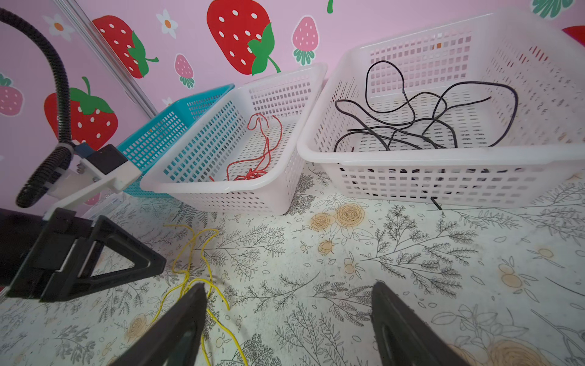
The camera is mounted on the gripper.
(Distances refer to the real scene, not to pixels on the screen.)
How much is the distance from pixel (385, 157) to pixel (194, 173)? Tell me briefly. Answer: About 0.352 m.
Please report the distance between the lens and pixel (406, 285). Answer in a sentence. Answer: That's 0.205 m.
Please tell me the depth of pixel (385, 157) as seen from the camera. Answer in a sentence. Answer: It's about 0.186 m away.
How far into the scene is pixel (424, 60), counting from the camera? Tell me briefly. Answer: About 0.395 m.
